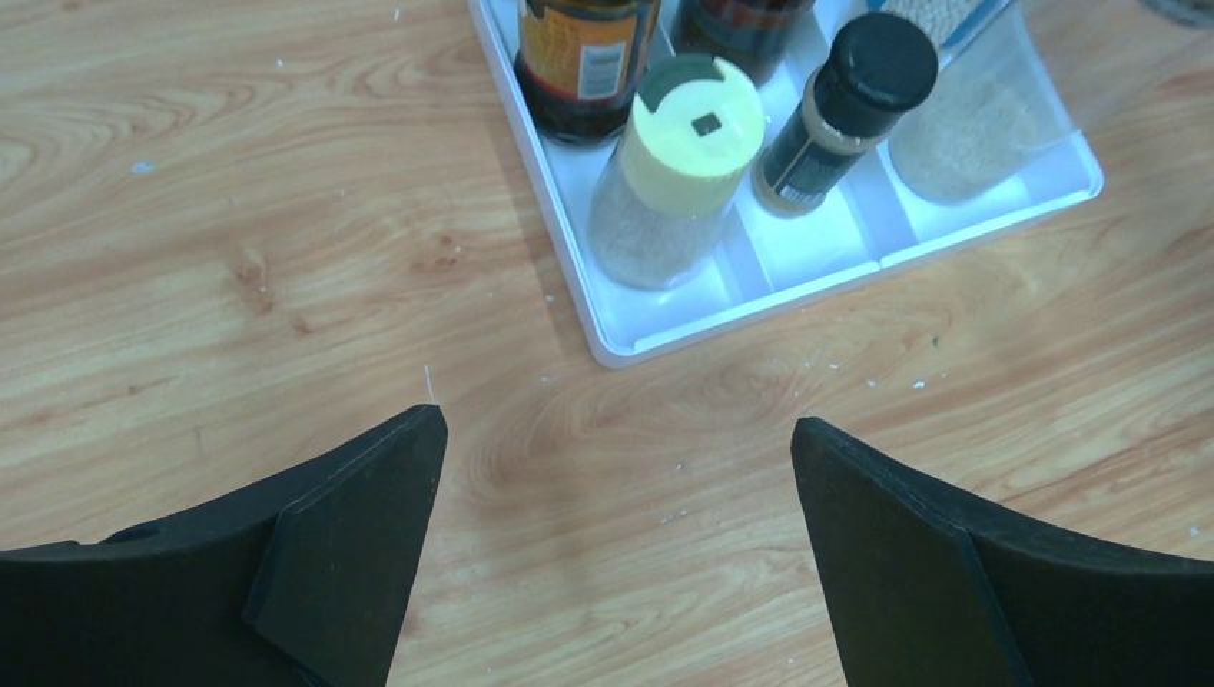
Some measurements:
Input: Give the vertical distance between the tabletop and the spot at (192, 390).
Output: ~0.0 centimeters
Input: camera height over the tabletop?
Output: ~29.5 centimeters
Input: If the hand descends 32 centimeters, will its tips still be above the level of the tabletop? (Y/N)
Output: N
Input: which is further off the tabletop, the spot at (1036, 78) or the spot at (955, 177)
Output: The spot at (1036, 78)
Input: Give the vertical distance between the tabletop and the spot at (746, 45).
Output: ~4.7 centimeters
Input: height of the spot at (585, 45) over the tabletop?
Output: ~8.4 centimeters
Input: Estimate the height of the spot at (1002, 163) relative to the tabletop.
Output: ~4.9 centimeters
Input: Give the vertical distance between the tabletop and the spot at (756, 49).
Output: ~4.4 centimeters
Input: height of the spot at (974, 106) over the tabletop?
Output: ~6.4 centimeters
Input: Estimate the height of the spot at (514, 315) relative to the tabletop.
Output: ~0.0 centimeters
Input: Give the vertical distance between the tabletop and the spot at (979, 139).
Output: ~5.5 centimeters
